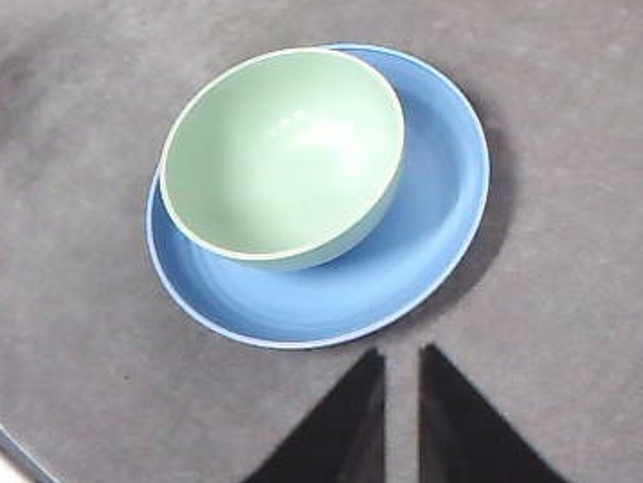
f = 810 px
Input: Please estimate how far the surface at (62,44) lies from the bowl near (285,155). Give it in metres. Just the number.
Output: 0.224
Input: Which of the surface at (353,419) or the bowl near (285,155) is the shorter distance from the camera?
Output: surface at (353,419)
Input: Can you tell if the surface at (62,44) is more than 1 m away from the camera?
Output: no
Input: Is the camera more than 0.2 m away from the surface at (280,136)?
Output: yes
Input: how far apart the surface at (33,148) and the surface at (272,419)
Give it in metres. Just the number.
Output: 0.265
